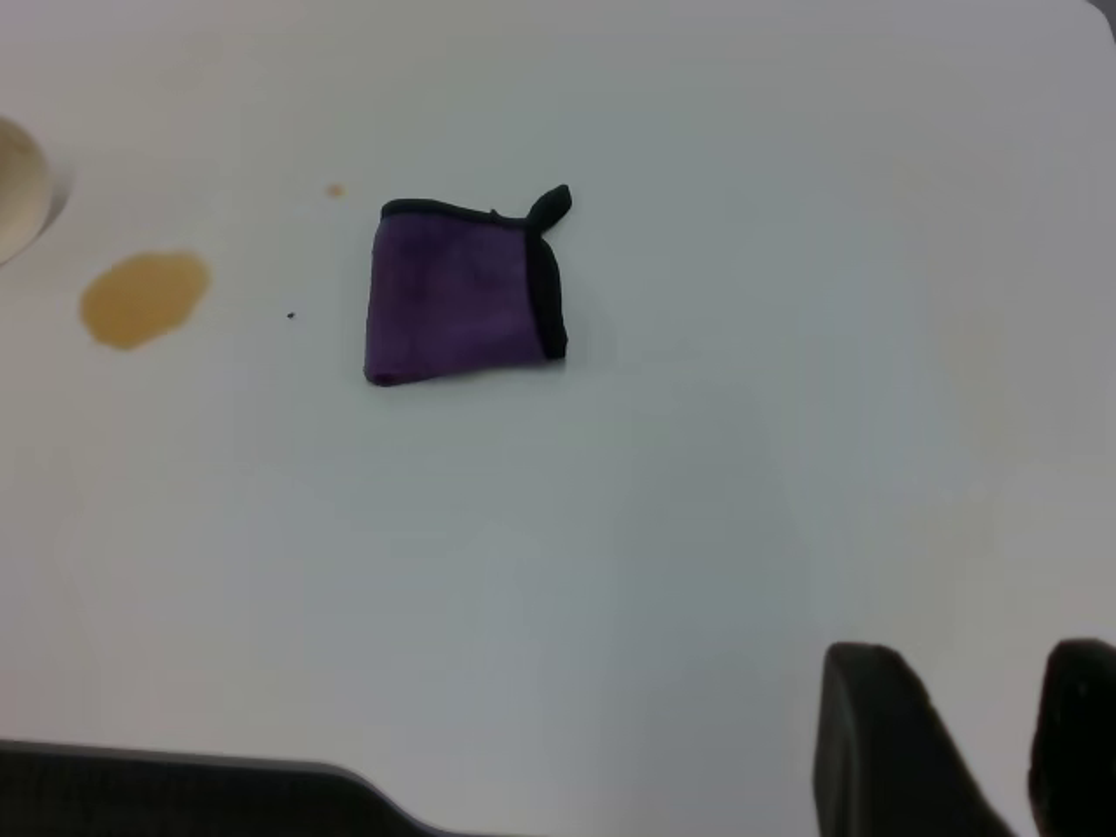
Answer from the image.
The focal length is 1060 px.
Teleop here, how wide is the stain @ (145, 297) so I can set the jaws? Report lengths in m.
0.072
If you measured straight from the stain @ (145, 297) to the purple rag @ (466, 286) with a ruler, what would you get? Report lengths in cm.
17.9
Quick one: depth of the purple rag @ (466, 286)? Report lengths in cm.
57.5
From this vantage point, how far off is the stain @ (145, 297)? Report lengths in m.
0.591
